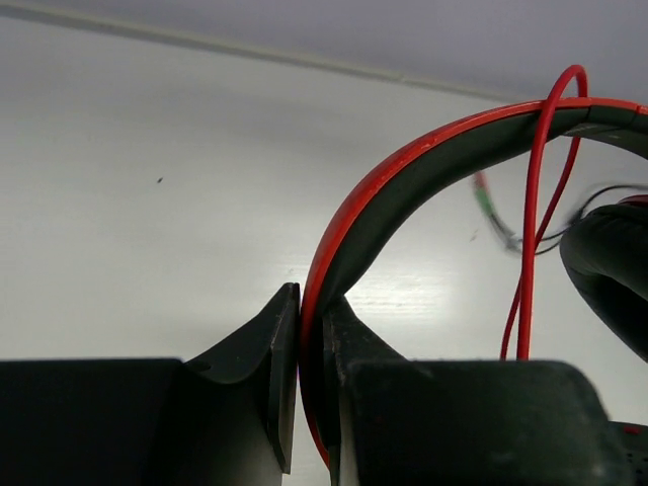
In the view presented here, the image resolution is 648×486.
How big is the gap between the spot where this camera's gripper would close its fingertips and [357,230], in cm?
4.6

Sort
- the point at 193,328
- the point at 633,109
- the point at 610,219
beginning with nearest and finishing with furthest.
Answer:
the point at 633,109 → the point at 610,219 → the point at 193,328

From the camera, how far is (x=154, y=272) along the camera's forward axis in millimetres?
366

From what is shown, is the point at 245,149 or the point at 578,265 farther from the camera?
the point at 245,149

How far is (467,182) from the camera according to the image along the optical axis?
1.531 feet

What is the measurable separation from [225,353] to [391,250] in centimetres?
35.3

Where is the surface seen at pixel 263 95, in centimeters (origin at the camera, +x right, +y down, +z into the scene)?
(-7.0, -17.1, 44.0)

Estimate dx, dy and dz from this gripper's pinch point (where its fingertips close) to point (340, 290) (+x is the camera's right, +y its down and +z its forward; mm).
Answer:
(10, -4, -34)

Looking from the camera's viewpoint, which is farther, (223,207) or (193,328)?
(223,207)

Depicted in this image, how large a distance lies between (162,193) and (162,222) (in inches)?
1.15

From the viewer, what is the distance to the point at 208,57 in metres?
0.44

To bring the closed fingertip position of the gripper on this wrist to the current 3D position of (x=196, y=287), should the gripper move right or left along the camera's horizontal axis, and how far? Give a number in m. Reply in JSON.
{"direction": "left", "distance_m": 0.116}

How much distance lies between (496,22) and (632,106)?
375mm

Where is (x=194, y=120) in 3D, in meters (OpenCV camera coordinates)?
(-0.139, -0.134, 0.414)

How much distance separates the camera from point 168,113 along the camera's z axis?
1.346ft

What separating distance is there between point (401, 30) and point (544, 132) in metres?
0.39

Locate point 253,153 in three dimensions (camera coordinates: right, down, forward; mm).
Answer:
(-77, -101, 419)

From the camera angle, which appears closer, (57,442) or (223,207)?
(57,442)

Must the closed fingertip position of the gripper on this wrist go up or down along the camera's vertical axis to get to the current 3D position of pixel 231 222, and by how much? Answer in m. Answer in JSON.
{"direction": "up", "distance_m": 0.042}

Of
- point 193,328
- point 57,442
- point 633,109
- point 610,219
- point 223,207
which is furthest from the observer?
point 223,207

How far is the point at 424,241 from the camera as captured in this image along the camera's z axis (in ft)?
1.42

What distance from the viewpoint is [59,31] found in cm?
40.9

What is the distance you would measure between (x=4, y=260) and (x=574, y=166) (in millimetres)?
636

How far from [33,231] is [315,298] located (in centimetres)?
35.6

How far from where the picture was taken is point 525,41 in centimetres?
43.9

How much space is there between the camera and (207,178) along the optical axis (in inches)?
15.78

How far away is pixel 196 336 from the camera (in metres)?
0.36
